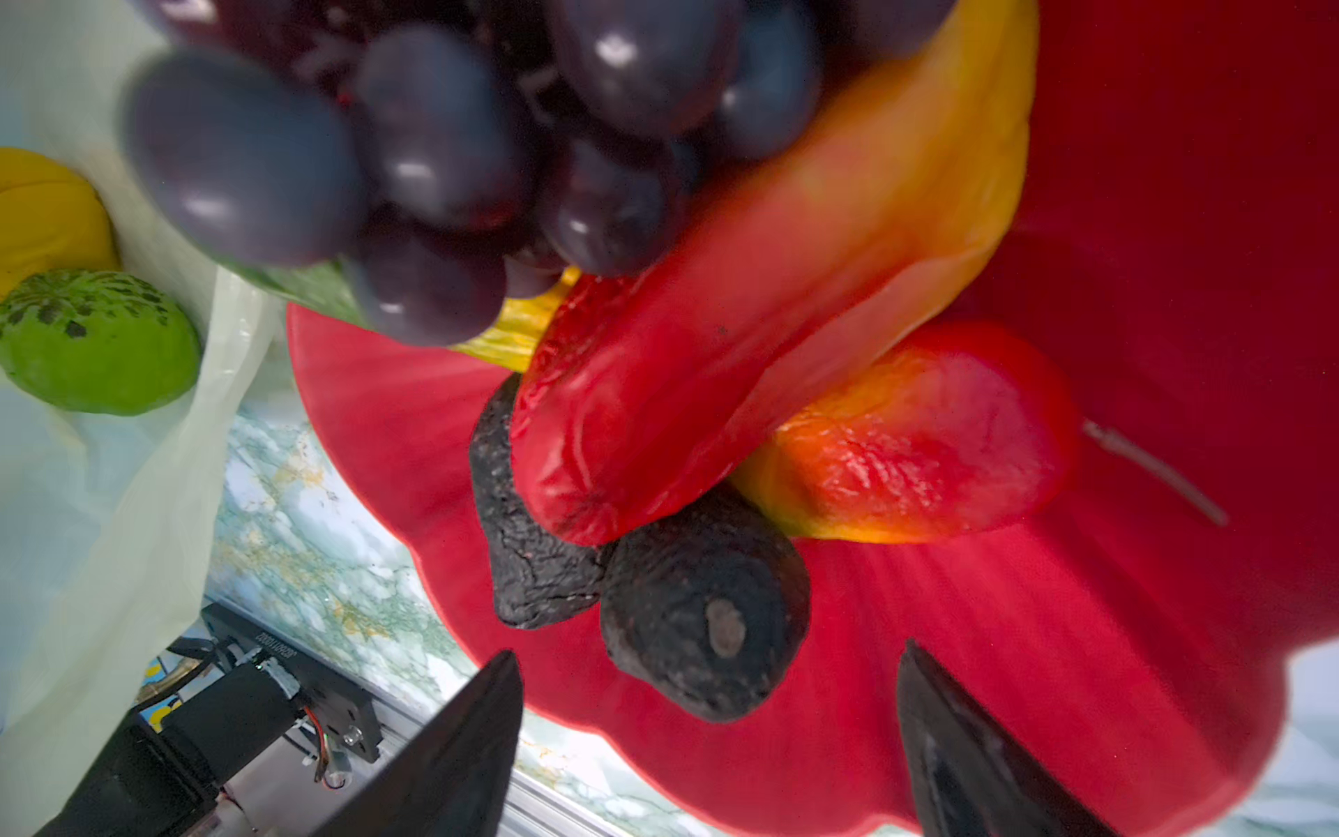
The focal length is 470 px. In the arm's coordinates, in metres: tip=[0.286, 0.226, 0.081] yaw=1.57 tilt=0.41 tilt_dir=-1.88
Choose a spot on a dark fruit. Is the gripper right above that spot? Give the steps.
Dark fruit: at (697, 579)
Going straight down, the gripper lands at: (702, 672)
Error right in the image ≈ -0.001 m
Error up in the image ≈ 0.020 m
Image right, in the arm's axes = (cos(yaw), sin(yaw)) = (cos(1.57), sin(1.57)) = (0.001, 1.000)
Image up, in the arm's axes = (-sin(yaw), cos(yaw)) = (-1.000, 0.001)
Move = error right · image right + error up · image up = -0.001 · (0.001, 1.000) + 0.020 · (-1.000, 0.001) = (-0.020, -0.001) m
Goal = tip + move = (0.286, 0.226) + (-0.020, -0.001) = (0.266, 0.225) m
Length of the move = √((-0.020)² + (-0.001)²) = 0.02002 m
Lined up (within 0.02 m)? 0.02002 ≥ 0.02, so no
